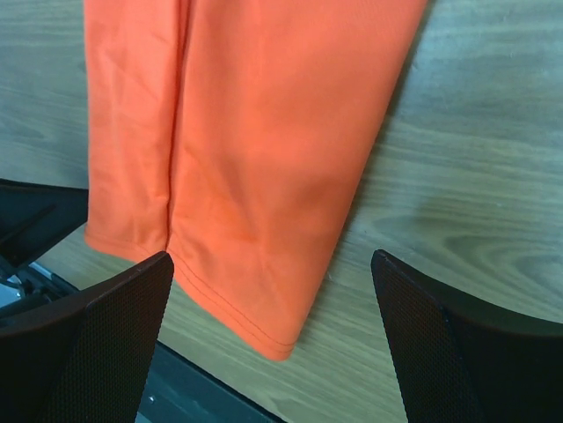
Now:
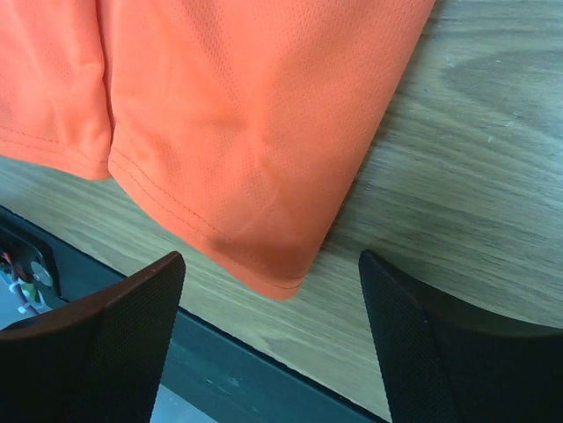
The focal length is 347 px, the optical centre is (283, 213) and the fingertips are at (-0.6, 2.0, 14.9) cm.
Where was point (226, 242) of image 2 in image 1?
[241, 317]
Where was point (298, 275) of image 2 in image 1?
[291, 340]
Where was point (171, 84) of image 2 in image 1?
[211, 213]
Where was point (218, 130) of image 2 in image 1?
[239, 243]
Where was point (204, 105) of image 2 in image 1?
[231, 226]
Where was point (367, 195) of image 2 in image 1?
[339, 291]
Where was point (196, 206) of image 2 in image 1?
[222, 291]
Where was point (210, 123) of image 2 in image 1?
[234, 238]
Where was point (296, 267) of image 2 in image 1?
[288, 334]
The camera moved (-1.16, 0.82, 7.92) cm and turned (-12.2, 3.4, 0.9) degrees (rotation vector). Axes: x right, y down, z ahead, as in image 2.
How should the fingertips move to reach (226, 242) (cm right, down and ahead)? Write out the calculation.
In image 1: (241, 317)
Lens distortion: small
Corrected for the turn = (241, 317) rotated by (12.2, -3.4, -0.9) degrees = (223, 242)
Parallax in x = 223 - 226 = -3 px, too small to triangulate
Depth by eye ≈ 15.6 cm
Right of the camera = (x - centre x) * depth / focal length = (226 - 283) * 15.6 / 347 = -2.6 cm
Down from the camera = (y - centre y) * depth / focal length = (242 - 213) * 15.6 / 347 = 1.3 cm
Offset = (right, down, depth) - fingertips = (-2.6, 1.3, 15.6) - (-0.6, 2.0, 14.9) = (-2.0, -0.7, 0.7) cm
Between the fingers? maybe
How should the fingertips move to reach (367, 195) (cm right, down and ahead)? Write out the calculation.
In image 1: (339, 291)
Lens distortion: small
Corrected for the turn = (339, 291) rotated by (12.2, -3.4, -0.9) degrees = (317, 215)
Parallax in x = 317 - 367 = -50 px
Pixels from centre = 317 - 283 = 34 px
Depth = (focal length * move right - pixels from centre * move ahead) / parallax = (347 * (-1.16) - 34 * 7.92) / (-50) = (-402.52 - 269.28) / (-50) = -671.8 / (-50) = 13.4 cm
Right of the camera = (x - centre x) * depth / focal length = (367 - 283) * 13.4 / 347 = 3.2 cm
Down from the camera = (y - centre y) * depth / focal length = (195 - 213) * 13.4 / 347 = -0.7 cm
Offset = (right, down, depth) - fingertips = (3.2, -0.7, 13.4) - (-0.6, 2.0, 14.9) = (3.8, -2.7, -1.5) cm
Between the fingers? no
